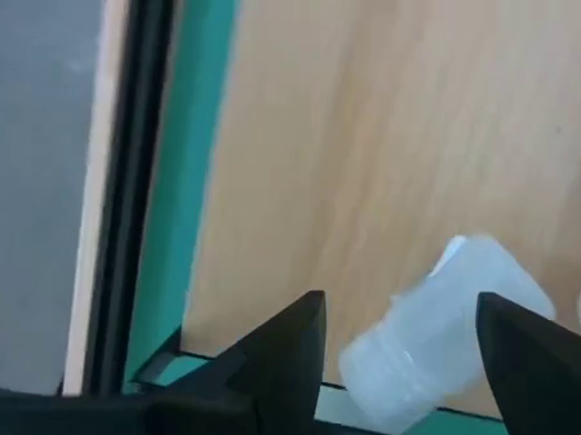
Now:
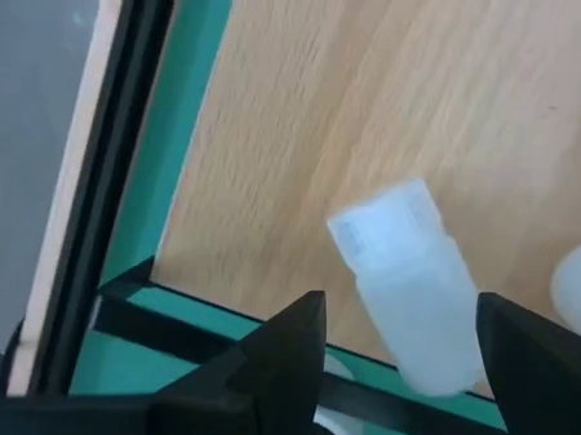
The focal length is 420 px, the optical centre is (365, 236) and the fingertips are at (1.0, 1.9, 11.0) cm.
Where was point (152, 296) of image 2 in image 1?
[184, 370]
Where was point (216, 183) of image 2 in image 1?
[233, 248]
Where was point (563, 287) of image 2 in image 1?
out of view
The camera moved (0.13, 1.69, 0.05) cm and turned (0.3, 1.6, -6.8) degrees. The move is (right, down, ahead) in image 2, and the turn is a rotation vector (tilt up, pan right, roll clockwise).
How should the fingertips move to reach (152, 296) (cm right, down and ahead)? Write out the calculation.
Same point in image 1: (184, 370)
Lens distortion: small
With the camera's turn undone = (184, 370) rotated by (-0.3, -1.6, 6.8) degrees = (155, 351)
Shift in y = 351 - 296 = 55 px
Pixels from centre = 351 - 236 = 115 px
Depth = (focal length * move down - pixels from centre * move ahead) / shift = (420 * 1.69 - 115 * 0.05) / 55 = (709.8 - 5.75) / 55 = 704.05 / 55 = 12.8 cm
Right of the camera = (x - centre x) * depth / focal length = (152 - 365) * 12.8 / 420 = -6.5 cm
Down from the camera = (y - centre y) * depth / focal length = (296 - 236) * 12.8 / 420 = 1.8 cm
From the fingertips = (right, down, depth) - fingertips = (-6.5, 1.8, 12.8) - (1.0, 1.9, 11.0) = (-7.5, -0.1, 1.8) cm
Would the fingertips close on that exact spot? no
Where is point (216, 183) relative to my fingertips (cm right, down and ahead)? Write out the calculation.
Same point in image 1: (233, 248)
Lens distortion: small
With the camera's turn undone = (233, 248) rotated by (-0.3, -1.6, 6.8) degrees = (219, 234)
Shift in y = 234 - 183 = 51 px
Pixels from centre = 234 - 236 = -2 px
Depth = (focal length * move down - pixels from centre * move ahead) / shift = (420 * 1.69 - (-2) * 0.05) / 51 = (709.8 - (-0.1)) / 51 = 709.9 / 51 = 13.9 cm
Right of the camera = (x - centre x) * depth / focal length = (216 - 365) * 13.9 / 420 = -4.9 cm
Down from the camera = (y - centre y) * depth / focal length = (183 - 236) * 13.9 / 420 = -1.8 cm
From the fingertips = (right, down, depth) - fingertips = (-4.9, -1.8, 13.9) - (1.0, 1.9, 11.0) = (-5.9, -3.7, 2.9) cm
Would the fingertips close on that exact spot? no
